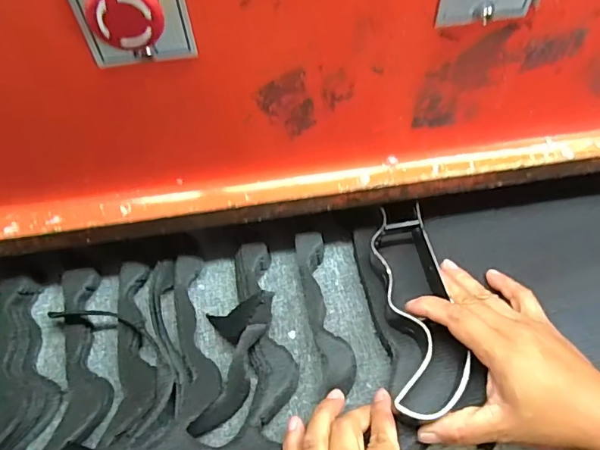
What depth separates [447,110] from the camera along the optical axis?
1.202 ft

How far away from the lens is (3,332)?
40.1 cm

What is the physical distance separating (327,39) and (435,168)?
155 millimetres

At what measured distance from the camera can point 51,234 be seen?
1.234 feet

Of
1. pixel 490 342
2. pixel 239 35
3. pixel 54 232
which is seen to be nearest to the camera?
pixel 239 35

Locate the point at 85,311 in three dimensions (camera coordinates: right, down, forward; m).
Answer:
(-0.185, 0.075, 0.409)

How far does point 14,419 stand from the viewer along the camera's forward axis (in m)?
0.356

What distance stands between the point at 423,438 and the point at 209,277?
0.229m

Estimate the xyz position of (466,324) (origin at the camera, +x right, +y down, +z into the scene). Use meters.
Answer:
(0.118, 0.071, 0.337)

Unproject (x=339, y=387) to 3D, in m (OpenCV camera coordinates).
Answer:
(0.031, 0.127, 0.370)

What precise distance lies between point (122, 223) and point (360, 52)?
224 mm

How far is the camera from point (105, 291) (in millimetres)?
447

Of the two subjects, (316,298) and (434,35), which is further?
(316,298)

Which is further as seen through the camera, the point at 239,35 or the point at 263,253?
the point at 263,253

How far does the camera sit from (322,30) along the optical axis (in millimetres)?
296

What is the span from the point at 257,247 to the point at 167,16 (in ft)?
0.730

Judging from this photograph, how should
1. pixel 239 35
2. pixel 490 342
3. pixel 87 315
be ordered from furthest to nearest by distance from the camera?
pixel 87 315
pixel 490 342
pixel 239 35

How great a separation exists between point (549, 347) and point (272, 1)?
293 millimetres

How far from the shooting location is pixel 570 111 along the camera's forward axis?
391mm

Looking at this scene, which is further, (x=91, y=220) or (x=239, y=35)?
(x=91, y=220)

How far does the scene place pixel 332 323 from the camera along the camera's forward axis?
42.0cm

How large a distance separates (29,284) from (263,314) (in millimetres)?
217

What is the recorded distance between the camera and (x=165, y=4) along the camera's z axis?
0.262 meters
